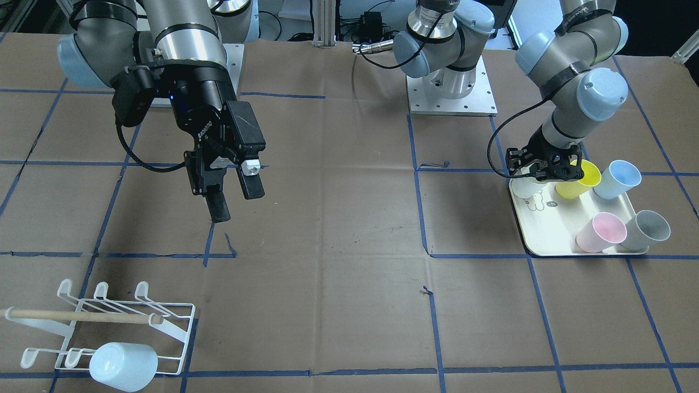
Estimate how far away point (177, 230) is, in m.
0.865
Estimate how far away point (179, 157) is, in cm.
96.6
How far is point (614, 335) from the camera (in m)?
0.797
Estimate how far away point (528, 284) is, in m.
0.839
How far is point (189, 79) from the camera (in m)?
0.432
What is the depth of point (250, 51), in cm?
116.5
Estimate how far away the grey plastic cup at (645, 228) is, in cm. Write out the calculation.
Edges: (645, 210), (645, 246)
Real size ≈ 8.3 cm
Size in the image = 246 - 210 = 36 px
Focal length ≈ 380 px
Depth = focal length · real size / size in the image = 380 · 8.3 / 36 = 87.6 cm
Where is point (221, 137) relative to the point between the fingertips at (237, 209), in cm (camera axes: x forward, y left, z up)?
-1.7, 1.3, 8.2
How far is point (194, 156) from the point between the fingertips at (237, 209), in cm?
10.8
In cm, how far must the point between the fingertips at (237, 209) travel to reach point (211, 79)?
15.3
